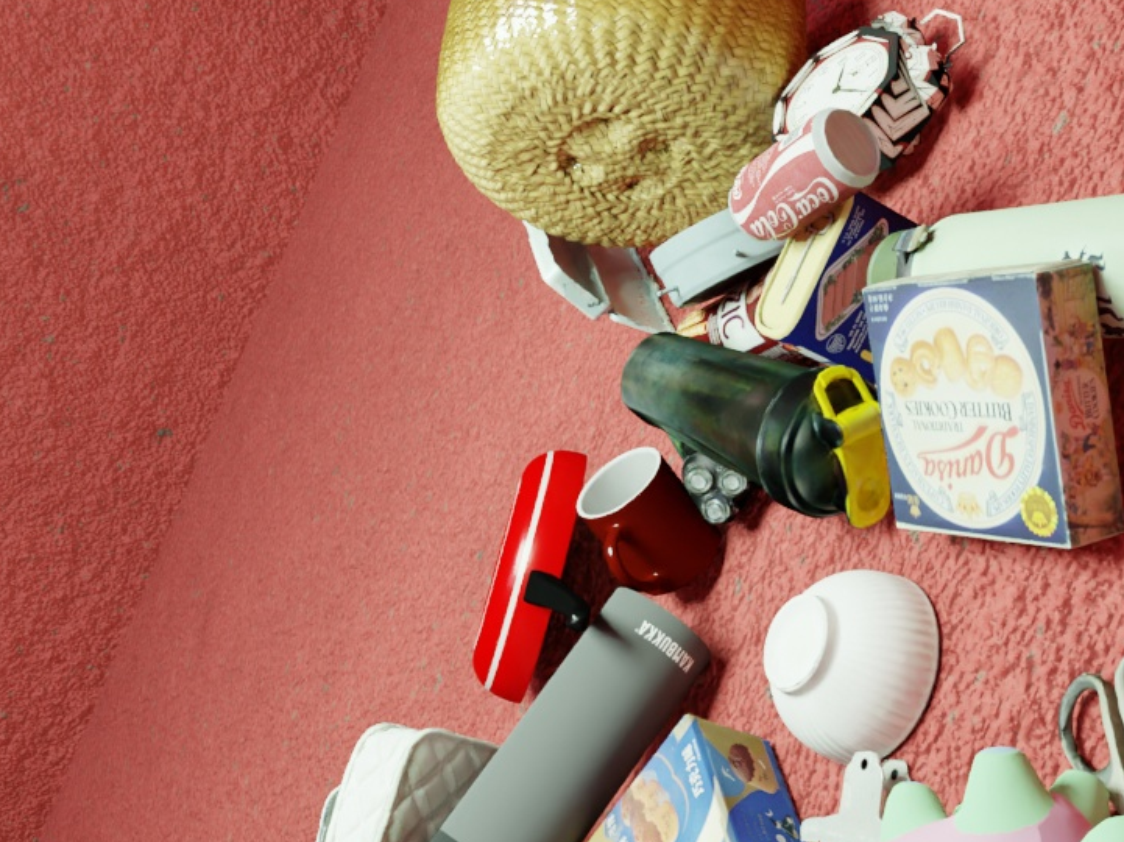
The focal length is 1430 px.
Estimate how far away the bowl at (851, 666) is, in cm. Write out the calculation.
Opposite edges: (849, 570), (849, 761)
Physical size parallel to the image plane ≈ 11.3 cm
Size in the image = 761 - 570 = 191 px
Depth = focal length * physical size / size in the image = 1430 * 11.3 / 191 = 84.6 cm
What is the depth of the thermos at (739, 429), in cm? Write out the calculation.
Opposite edges: (622, 400), (886, 453)
Physical size parallel to the image plane ≈ 18.0 cm
Size in the image = sqrt((886 - 622)^2 + (453 - 400)^2) = 269 px
Depth = focal length * physical size / size in the image = 1430 * 18.0 / 269 = 95.7 cm
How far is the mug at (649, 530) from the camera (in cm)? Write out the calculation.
Opposite edges: (603, 466), (689, 586)
Physical size parallel to the image plane ≈ 10.7 cm
Size in the image = sqrt((689 - 603)^2 + (586 - 466)^2) = 148 px
Depth = focal length * physical size / size in the image = 1430 * 10.7 / 148 = 103.4 cm
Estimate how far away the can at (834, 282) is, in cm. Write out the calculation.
Opposite edges: (864, 193), (811, 356)
Physical size parallel to the image plane ≈ 11.3 cm
Size in the image = sqrt((864 - 811)^2 + (356 - 193)^2) = 171 px
Depth = focal length * physical size / size in the image = 1430 * 11.3 / 171 = 94.5 cm
